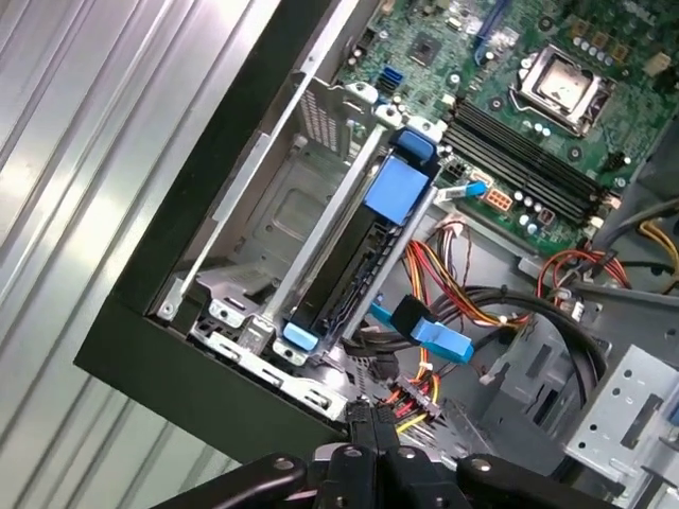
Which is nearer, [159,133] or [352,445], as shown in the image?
[352,445]

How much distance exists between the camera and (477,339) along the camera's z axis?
1.141ft

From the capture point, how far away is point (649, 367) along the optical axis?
194mm

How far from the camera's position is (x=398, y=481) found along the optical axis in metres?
0.103

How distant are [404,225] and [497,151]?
6.59 inches

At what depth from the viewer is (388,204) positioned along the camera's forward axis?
0.644 ft

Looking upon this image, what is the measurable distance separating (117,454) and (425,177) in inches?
13.91

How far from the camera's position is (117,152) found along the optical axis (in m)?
0.351

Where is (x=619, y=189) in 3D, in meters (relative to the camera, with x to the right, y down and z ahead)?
(0.225, -0.057, 0.334)

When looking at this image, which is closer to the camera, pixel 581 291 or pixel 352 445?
pixel 352 445

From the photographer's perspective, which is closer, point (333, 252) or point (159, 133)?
point (333, 252)

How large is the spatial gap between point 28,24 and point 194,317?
0.334 meters

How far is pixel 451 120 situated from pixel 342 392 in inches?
8.82

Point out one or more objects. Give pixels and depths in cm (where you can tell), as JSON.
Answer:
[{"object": "blue data cable", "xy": [434, 337]}, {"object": "grey drive cage", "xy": [280, 228], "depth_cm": 35.0}, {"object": "disk", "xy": [337, 284], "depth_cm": 20.2}]

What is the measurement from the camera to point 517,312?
1.097 feet

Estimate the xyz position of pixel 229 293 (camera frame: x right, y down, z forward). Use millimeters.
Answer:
(-58, 18, 221)

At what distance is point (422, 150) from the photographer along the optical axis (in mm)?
190

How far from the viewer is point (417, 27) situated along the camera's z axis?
1.083ft
